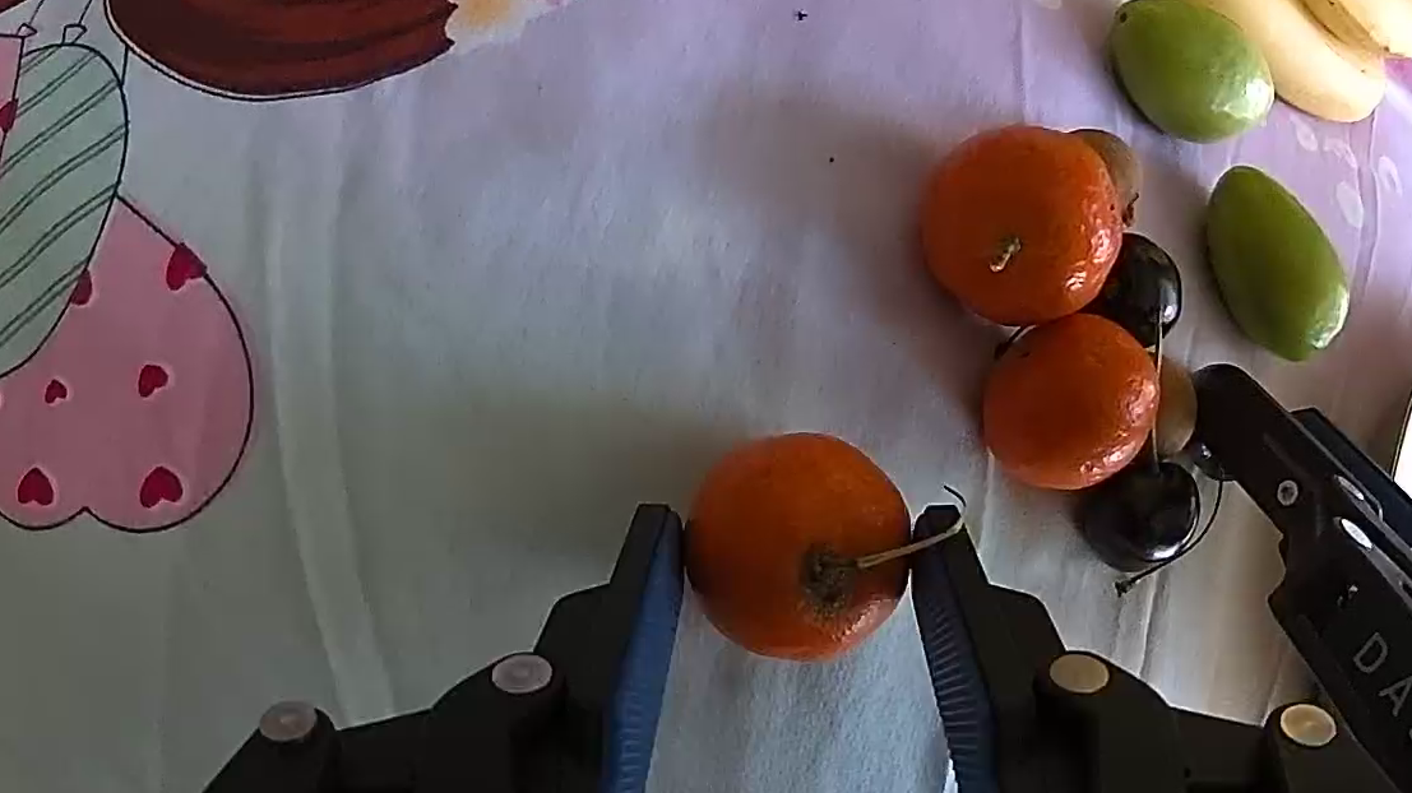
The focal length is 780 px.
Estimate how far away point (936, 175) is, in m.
0.150
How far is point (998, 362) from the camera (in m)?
0.156
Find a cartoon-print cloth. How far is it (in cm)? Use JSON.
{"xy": [412, 244], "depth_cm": 12.6}
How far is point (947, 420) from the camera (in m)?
0.157
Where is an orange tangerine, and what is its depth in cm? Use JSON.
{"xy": [797, 546], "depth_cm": 10.9}
